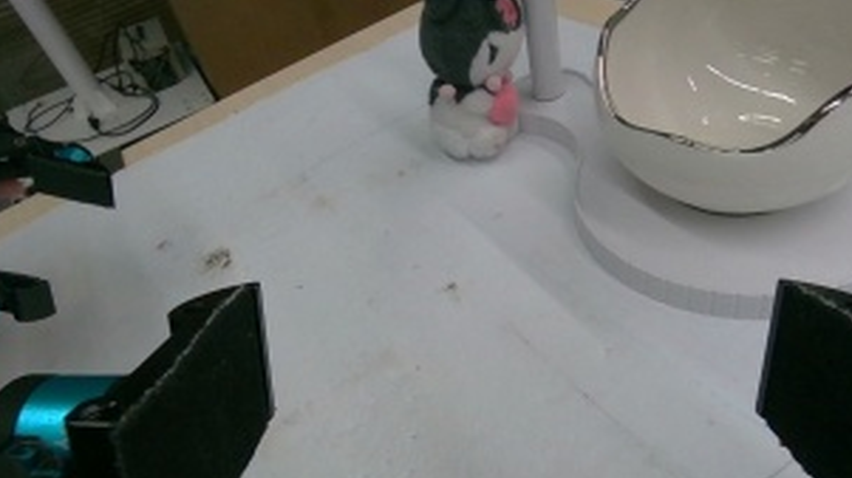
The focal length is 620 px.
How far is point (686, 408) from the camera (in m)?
0.240
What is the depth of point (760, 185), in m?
0.249
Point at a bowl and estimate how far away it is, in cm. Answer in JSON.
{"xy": [765, 57], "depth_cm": 30.4}
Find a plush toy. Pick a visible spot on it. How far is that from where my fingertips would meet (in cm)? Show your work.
Where the fingertips would meet: at (498, 326), depth: about 11.2 cm
Plush toy: at (474, 32), depth: about 33.4 cm
Forward = object depth - fingertip depth = 33.4 - 11.2 = 22.2 cm
Right of the fingertips: about 0.5 cm
Down from the fingertips: about -14.7 cm
Distance = sqrt(forward^2 + right^2 + down^2) = sqrt(22.2^2 + 0.5^2 + (-14.7)^2) = 26.6 cm
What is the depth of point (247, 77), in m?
1.849
